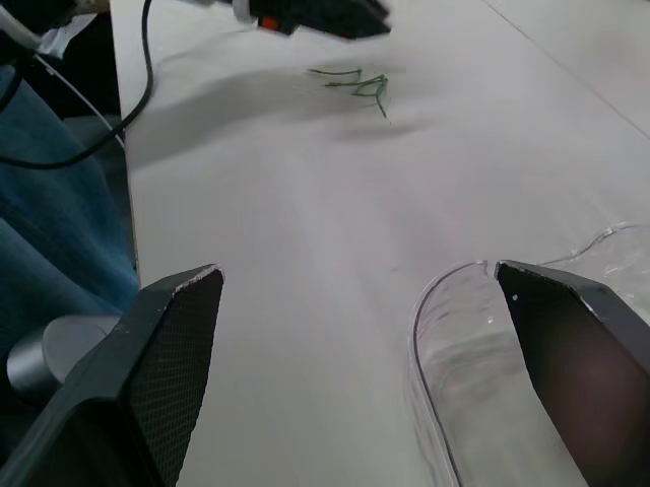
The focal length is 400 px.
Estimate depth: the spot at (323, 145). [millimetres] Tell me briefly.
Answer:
Roughly 325 mm from the viewpoint.
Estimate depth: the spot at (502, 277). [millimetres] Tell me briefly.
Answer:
Roughly 100 mm from the viewpoint.
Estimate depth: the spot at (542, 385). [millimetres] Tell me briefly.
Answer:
Roughly 82 mm from the viewpoint.
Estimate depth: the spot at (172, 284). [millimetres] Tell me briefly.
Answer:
Roughly 78 mm from the viewpoint.
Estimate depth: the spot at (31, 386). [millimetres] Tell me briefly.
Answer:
Roughly 338 mm from the viewpoint.
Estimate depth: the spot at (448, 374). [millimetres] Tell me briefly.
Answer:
Roughly 220 mm from the viewpoint.
